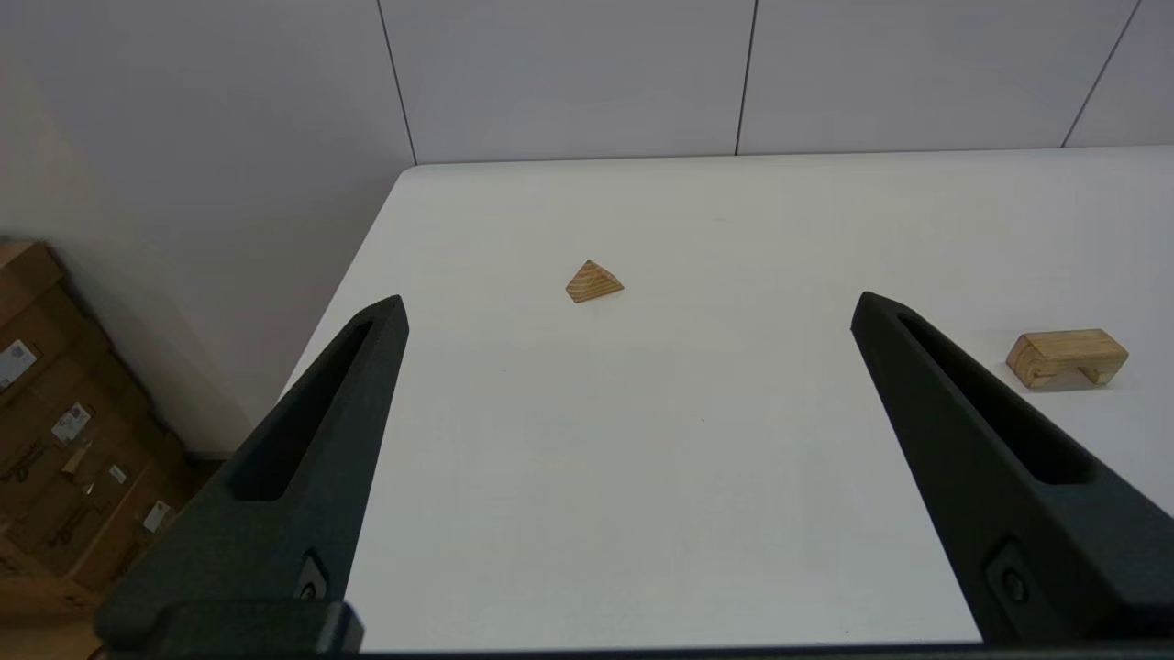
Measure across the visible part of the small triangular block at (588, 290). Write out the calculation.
Physical size ≈ 4.2 cm
Edges: (576, 302), (608, 271)
Size in pixels = sqrt((608 - 576)^2 + (302 - 271)^2) = 45 px
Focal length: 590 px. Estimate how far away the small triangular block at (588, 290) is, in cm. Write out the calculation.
Depth = focal length * physical size / size in pixels = 590 * 4.2 / 45 = 55.1 cm
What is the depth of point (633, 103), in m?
0.685
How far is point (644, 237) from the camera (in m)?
0.591
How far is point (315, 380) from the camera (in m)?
0.093
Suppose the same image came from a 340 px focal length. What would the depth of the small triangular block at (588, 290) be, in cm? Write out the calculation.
Depth = focal length * physical size / size in pixels = 340 * 4.2 / 45 = 31.7 cm
